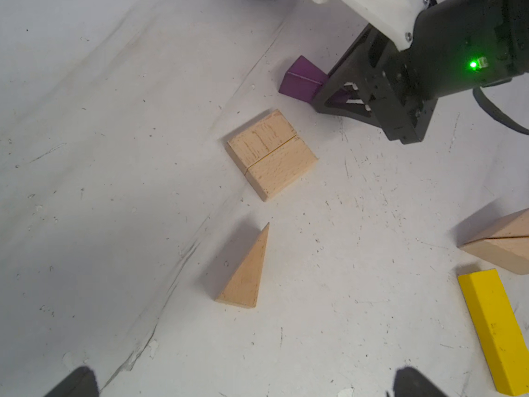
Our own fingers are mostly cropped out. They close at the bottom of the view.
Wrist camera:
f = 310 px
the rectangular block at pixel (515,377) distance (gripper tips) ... 0.27 meters
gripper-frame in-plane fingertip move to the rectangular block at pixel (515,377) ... right: 0.21 meters, then down: 0.13 meters
